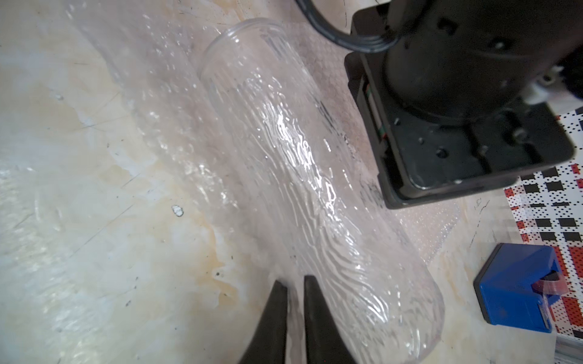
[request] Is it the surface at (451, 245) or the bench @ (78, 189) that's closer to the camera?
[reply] bench @ (78, 189)
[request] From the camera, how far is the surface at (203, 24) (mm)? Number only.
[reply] 167
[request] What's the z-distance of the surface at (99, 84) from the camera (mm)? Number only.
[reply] 126
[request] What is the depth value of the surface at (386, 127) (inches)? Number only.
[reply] 3.9
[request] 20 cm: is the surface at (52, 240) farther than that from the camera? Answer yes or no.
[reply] no
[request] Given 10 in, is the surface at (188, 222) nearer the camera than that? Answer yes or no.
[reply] yes
